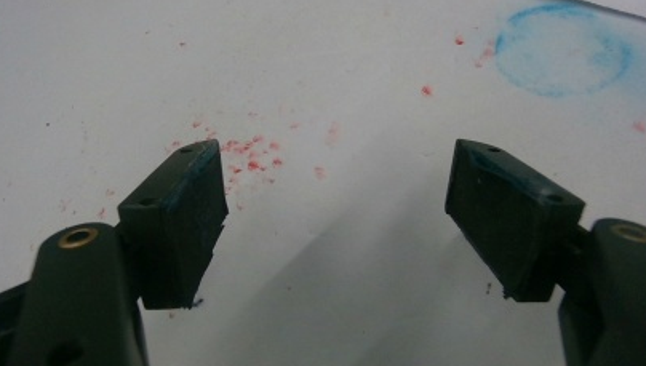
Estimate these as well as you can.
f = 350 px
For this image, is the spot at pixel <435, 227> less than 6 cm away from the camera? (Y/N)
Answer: N
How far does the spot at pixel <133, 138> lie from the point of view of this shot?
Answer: ~16.7 cm
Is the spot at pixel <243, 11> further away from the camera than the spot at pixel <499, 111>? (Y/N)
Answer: Y
